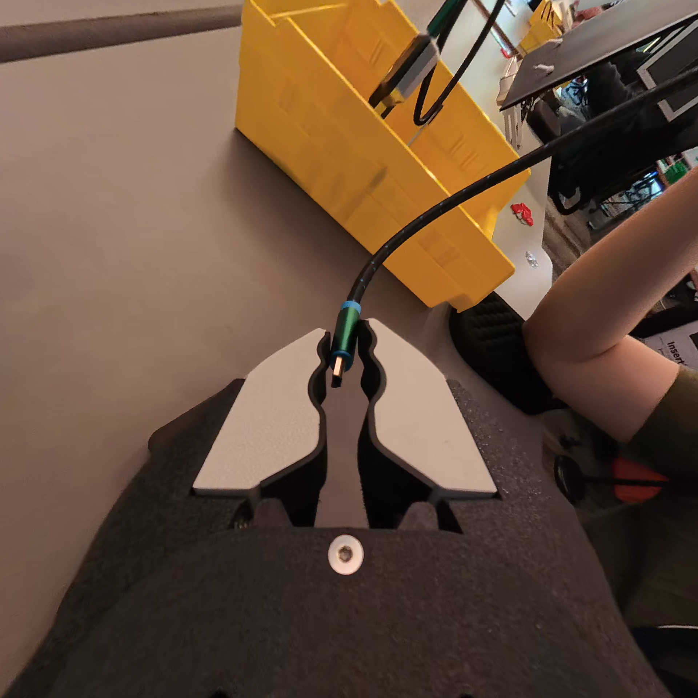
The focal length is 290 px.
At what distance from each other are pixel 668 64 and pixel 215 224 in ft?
5.902

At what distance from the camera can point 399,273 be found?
31.4cm

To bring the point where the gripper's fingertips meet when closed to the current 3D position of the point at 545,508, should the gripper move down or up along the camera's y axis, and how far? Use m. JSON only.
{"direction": "down", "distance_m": 0.041}

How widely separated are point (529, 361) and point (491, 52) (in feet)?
4.257

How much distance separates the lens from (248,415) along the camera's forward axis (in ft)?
0.264

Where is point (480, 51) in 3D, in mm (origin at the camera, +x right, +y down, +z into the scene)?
(438, -989, 973)

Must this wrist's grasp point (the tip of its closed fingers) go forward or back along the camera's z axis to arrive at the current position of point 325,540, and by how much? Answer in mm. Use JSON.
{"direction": "back", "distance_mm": 93}

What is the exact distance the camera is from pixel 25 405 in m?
0.143

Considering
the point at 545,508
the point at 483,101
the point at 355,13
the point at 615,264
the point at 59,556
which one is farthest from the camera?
the point at 483,101

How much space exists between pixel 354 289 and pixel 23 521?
0.182 metres

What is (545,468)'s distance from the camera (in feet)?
4.918

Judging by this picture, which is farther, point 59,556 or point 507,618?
point 59,556

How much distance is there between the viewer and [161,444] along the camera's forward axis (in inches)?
6.10

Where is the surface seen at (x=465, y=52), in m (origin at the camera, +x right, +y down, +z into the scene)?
(0.345, -0.876, 0.865)

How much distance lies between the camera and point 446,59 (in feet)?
2.469

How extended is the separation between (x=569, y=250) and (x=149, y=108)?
364.4cm

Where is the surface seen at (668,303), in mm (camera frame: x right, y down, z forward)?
(2474, -351, 2268)

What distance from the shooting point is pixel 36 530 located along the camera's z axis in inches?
5.20

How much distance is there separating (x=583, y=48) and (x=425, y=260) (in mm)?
596

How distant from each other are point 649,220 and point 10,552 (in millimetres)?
465

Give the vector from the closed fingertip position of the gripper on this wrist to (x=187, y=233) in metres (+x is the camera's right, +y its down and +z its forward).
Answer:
(-0.117, -0.076, 0.072)

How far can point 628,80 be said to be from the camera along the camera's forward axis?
1270 millimetres

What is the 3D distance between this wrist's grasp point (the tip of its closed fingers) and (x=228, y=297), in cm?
11.7

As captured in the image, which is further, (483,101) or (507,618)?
(483,101)

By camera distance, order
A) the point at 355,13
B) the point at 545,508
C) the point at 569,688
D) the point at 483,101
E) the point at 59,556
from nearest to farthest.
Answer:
the point at 569,688 < the point at 545,508 < the point at 59,556 < the point at 355,13 < the point at 483,101

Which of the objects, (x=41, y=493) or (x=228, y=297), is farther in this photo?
(x=228, y=297)

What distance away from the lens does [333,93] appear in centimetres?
21.1
